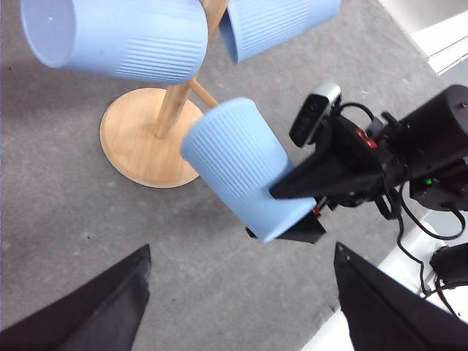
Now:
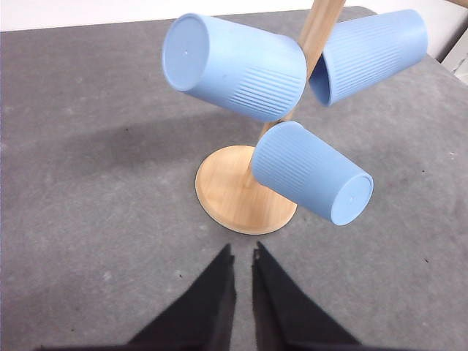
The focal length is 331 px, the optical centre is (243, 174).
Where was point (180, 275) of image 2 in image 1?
[87, 236]
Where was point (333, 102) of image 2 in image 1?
[240, 60]
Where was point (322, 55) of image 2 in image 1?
[226, 9]
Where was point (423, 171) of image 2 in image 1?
hidden
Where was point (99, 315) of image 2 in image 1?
[2, 285]
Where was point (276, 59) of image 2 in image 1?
[169, 24]
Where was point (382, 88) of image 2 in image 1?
hidden
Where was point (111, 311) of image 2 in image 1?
[15, 281]
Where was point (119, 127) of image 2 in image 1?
[0, 66]
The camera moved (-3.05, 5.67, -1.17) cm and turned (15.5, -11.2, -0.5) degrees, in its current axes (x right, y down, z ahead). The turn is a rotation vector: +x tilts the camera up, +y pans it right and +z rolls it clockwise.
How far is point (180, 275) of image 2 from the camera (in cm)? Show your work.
Match in image 1: (87, 236)
Lens distortion: small
Without the rotation = (87, 236) rotated by (-15.5, 11.2, 0.5) degrees = (150, 327)
Parallax in y = 327 - 275 = 52 px
Pixels from centre = 327 - 174 = 153 px
Depth = (focal length * move down - pixels from centre * move ahead) / parallax = (331 * 5.67 - 153 * (-1.17)) / 52 = (1876.77 - (-179.01)) / 52 = 2055.78 / 52 = 39.5 cm
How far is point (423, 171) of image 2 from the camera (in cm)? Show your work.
Match in image 1: hidden, so can't triangulate
Estimated depth: about 60.1 cm
